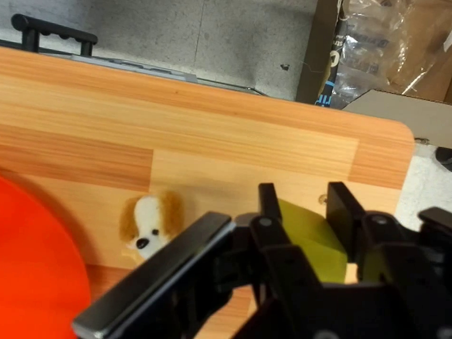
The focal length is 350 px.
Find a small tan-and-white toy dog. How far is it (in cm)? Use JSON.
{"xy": [153, 214], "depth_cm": 20.9}
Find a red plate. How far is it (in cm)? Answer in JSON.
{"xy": [15, 282], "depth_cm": 24.2}
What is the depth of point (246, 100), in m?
0.223
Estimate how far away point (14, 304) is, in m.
0.245
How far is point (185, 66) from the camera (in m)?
0.771
